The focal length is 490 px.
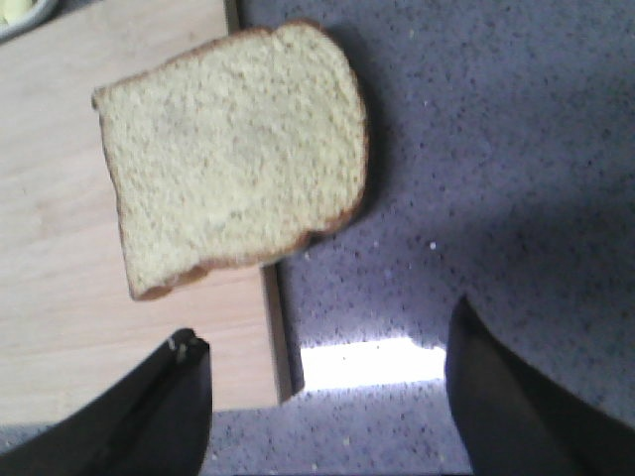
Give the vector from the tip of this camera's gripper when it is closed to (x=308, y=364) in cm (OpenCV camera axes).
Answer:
(-0.6, 4.1, 14.2)

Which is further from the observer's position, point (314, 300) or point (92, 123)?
point (92, 123)

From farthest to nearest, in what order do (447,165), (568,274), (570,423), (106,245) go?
(106,245) > (447,165) > (568,274) > (570,423)

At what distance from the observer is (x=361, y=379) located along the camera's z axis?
248mm

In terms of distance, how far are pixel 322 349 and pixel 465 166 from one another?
0.386 ft

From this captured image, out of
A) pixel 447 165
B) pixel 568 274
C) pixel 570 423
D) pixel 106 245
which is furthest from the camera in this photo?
pixel 106 245

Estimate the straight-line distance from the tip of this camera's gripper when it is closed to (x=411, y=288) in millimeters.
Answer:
134

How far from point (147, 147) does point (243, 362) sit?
4.95 inches

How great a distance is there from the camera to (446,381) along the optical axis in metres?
0.118

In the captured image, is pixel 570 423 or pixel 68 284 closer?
pixel 570 423

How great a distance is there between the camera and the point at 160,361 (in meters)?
0.095

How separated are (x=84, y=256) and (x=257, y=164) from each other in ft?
0.429

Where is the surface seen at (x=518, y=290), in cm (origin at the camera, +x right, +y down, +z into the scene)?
(9.4, 2.9, 22.6)

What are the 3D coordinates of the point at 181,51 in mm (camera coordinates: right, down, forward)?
(-77, -101, 283)

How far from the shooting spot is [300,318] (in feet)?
0.859

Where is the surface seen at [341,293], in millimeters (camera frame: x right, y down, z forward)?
(14, 35, 255)

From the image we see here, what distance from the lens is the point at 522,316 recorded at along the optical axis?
0.735ft

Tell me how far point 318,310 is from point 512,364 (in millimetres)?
173

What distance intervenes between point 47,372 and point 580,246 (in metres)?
0.302

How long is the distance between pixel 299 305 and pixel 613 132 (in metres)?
0.170

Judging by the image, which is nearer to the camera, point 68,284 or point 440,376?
point 440,376

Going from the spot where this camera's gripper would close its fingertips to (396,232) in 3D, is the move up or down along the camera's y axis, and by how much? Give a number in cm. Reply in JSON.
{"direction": "up", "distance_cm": 2.9}

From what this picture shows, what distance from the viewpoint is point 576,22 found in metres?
0.226

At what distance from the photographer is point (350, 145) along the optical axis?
0.753ft

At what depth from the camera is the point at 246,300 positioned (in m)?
0.256

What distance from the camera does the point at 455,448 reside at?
23.0 centimetres

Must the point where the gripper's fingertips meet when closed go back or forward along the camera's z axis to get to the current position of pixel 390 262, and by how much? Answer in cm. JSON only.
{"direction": "forward", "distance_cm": 13.0}
